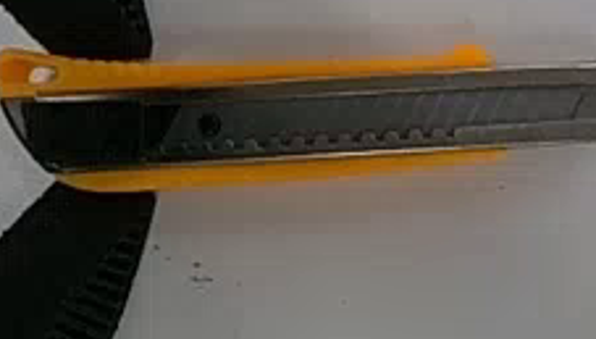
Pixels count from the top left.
(1) How far is the spot at pixel column 392, row 161 from where the picture was taken? A rough figure will do.
Solution: The depth is 13 centimeters.
(2) What's the z-distance of the spot at pixel column 174, row 185 from the camera? A rough figure will do.
Solution: Approximately 15 centimeters.
(3) what depth is the spot at pixel column 542, row 53 at
A rough figure will do.
Solution: I'd estimate 13 centimeters.
(4) Work out how far the spot at pixel column 542, row 53 is from the spot at pixel column 174, row 185. A rough figure will do.
Solution: Around 10 centimeters, point to point.
(5) Measure the straight-line distance from the spot at pixel column 298, row 88 to the spot at pixel column 292, row 169. A rough figure will do.
Solution: Roughly 2 centimeters.
(6) Checking: how far is the spot at pixel column 298, row 88 from my camera right now? A rough figure will do.
Solution: It's roughly 14 centimeters from the lens.
(7) Guess how far the spot at pixel column 292, row 169 is from the lens. A rough figure will do.
Solution: Roughly 14 centimeters.
